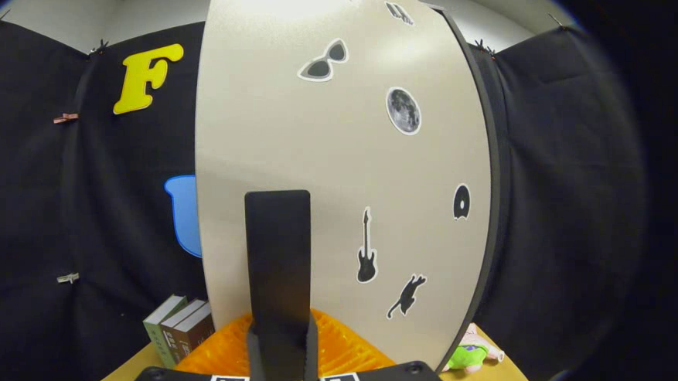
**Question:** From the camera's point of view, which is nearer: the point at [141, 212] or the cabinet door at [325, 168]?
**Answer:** the cabinet door at [325, 168]

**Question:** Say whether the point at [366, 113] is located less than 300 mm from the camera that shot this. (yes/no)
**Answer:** yes

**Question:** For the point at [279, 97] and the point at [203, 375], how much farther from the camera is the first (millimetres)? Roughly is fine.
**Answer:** 76 mm

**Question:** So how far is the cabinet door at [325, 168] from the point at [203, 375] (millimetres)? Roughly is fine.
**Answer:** 132 mm

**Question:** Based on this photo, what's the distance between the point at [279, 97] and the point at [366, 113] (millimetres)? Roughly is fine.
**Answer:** 56 mm

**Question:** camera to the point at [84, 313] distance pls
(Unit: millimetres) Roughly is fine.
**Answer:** 436 mm

